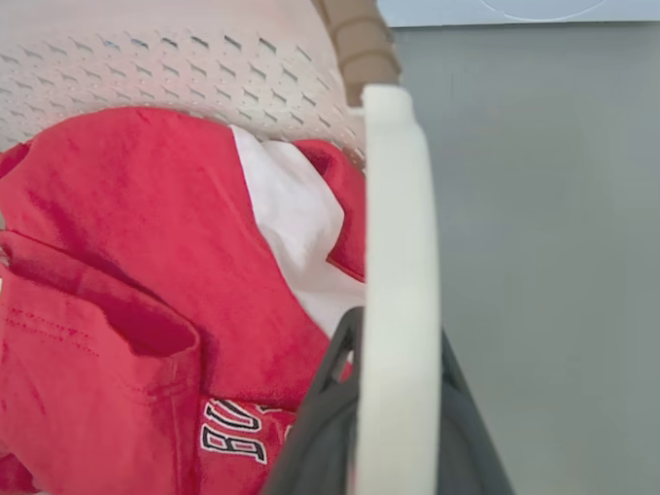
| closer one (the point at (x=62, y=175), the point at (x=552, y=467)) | the point at (x=62, y=175) |
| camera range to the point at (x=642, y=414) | 316 mm |
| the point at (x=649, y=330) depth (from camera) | 322 mm |
